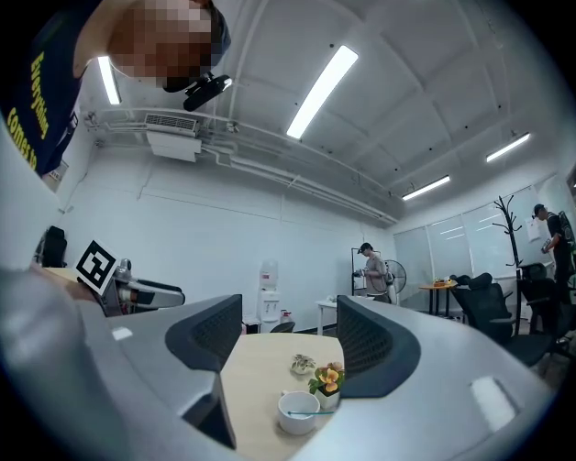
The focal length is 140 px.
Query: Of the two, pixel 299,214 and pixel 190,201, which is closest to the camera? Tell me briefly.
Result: Of pixel 299,214 and pixel 190,201, nearest the camera position is pixel 190,201.
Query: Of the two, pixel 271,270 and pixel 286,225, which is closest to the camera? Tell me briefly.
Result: Of pixel 271,270 and pixel 286,225, nearest the camera position is pixel 271,270.
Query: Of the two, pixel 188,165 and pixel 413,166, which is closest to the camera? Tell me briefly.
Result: Of pixel 188,165 and pixel 413,166, nearest the camera position is pixel 188,165.
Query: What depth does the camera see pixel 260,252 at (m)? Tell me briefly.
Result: From the lens, pixel 260,252 is about 2.33 metres away.
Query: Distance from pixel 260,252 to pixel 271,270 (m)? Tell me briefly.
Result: The actual distance between pixel 271,270 and pixel 260,252 is close to 0.40 metres.
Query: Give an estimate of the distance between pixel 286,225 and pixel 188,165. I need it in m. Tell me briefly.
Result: The estimated distance from pixel 188,165 to pixel 286,225 is 2.23 metres.
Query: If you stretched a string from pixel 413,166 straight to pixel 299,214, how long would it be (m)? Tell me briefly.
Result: Pixel 413,166 and pixel 299,214 are 3.21 metres apart.
